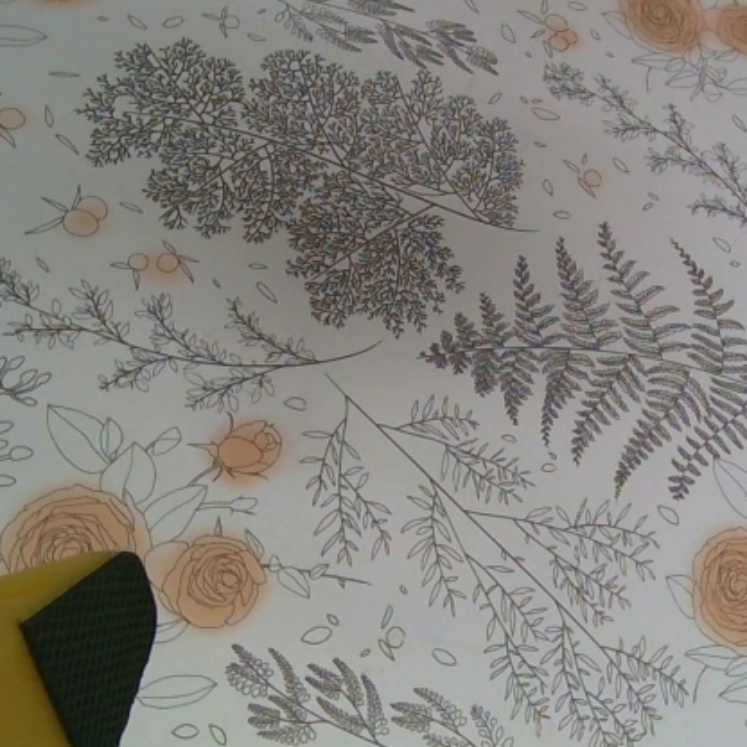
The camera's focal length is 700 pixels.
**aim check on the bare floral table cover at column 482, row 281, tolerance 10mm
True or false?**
false

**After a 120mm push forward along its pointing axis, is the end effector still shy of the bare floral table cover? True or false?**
true

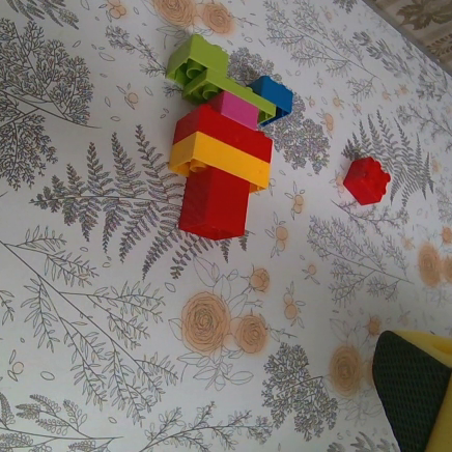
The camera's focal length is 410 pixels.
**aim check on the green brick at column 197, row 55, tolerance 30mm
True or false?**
false

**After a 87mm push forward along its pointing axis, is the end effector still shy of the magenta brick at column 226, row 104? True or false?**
true

